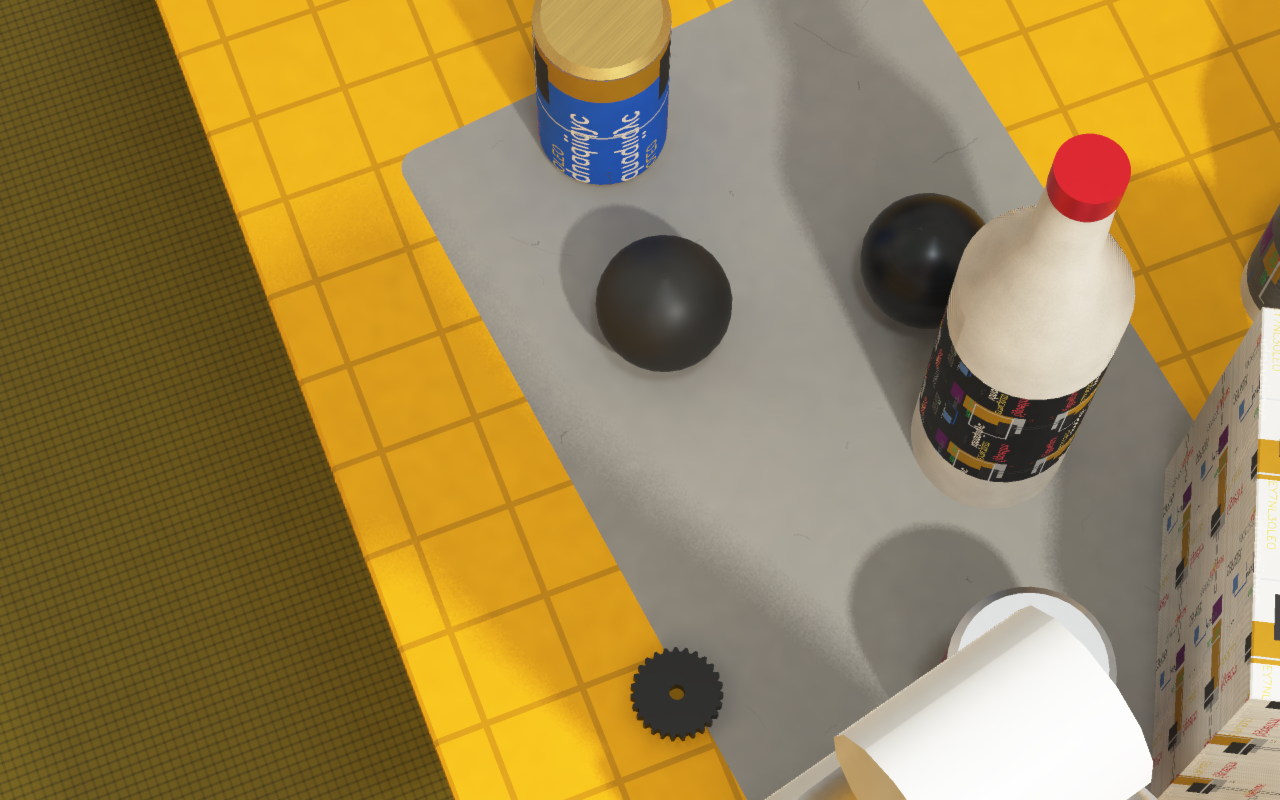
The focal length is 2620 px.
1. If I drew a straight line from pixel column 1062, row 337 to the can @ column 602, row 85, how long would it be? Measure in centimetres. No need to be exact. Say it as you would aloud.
twenty-seven centimetres
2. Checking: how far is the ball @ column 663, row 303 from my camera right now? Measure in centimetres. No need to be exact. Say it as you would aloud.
one hundred twenty-four centimetres
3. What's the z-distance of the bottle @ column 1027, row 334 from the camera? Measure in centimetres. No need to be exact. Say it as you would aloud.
one hundred nine centimetres
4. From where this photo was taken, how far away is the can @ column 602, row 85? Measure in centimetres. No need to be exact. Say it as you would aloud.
one hundred twenty-three centimetres
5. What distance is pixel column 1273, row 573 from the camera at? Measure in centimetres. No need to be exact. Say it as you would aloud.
one hundred five centimetres
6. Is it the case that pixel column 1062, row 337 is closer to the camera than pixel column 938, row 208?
yes
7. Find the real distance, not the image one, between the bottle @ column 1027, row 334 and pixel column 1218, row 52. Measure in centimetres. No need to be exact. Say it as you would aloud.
thirty-five centimetres
